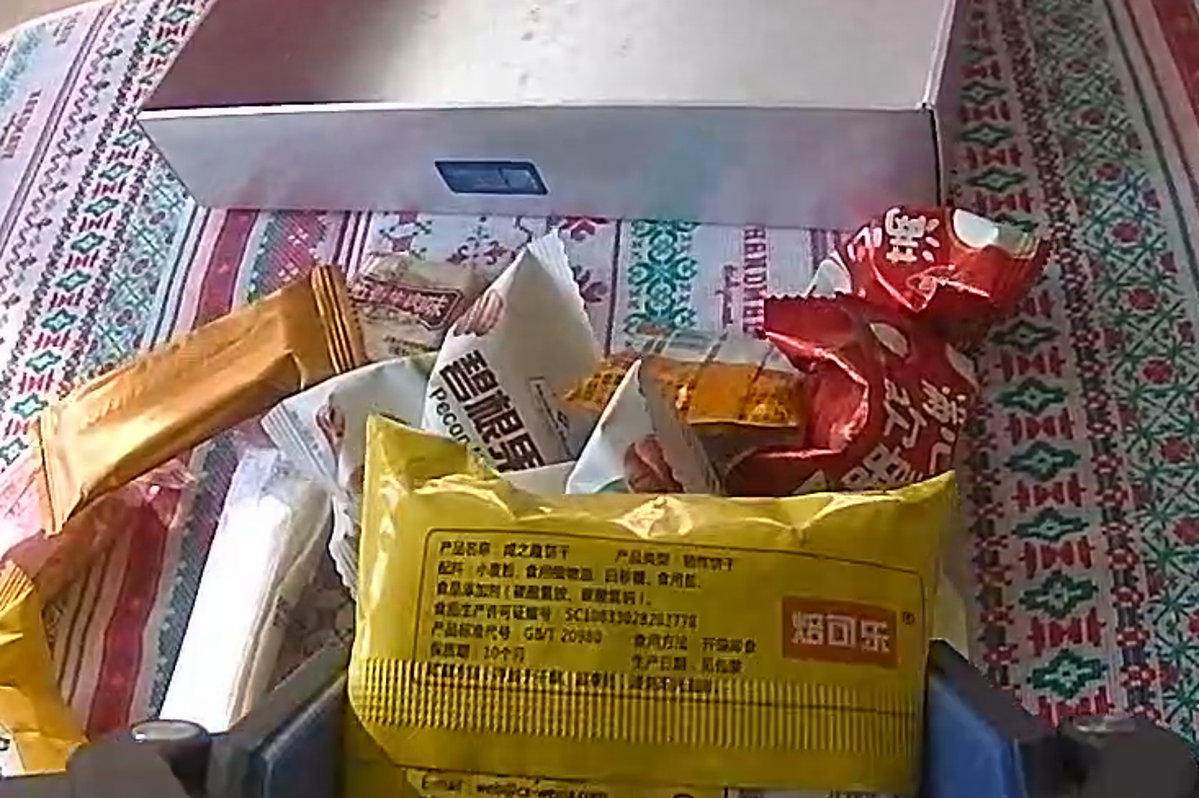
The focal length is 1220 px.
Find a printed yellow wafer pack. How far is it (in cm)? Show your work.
Position in the image: (642, 635)
Opposite edges: (352, 661), (924, 713)
Size in pixels = √((924 - 352)² + (713 - 661)²) = 574 px
Real size ≈ 5.9 cm
Distance from the camera = focal length × real size / size in pixels = 1220 × 5.9 / 574 = 12.5 cm
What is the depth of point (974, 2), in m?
0.351
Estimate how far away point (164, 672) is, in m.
0.305
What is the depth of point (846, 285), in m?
0.288
